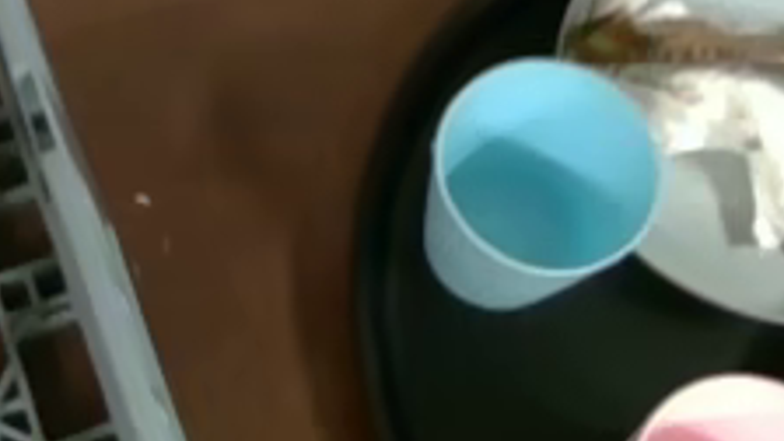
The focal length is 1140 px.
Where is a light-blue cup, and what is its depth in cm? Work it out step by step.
Position in the image: (547, 159)
Edges: (479, 75), (581, 279)
Size in pixels = √((581 - 479)² + (279 - 75)²) = 228 px
Actual size ≈ 8.5 cm
Distance = focal length · actual size / size in pixels = 1140 · 8.5 / 228 = 42.5 cm
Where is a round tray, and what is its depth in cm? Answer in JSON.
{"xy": [509, 393], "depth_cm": 43.4}
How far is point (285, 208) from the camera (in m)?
0.462
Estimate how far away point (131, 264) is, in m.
0.449
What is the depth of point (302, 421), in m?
0.429
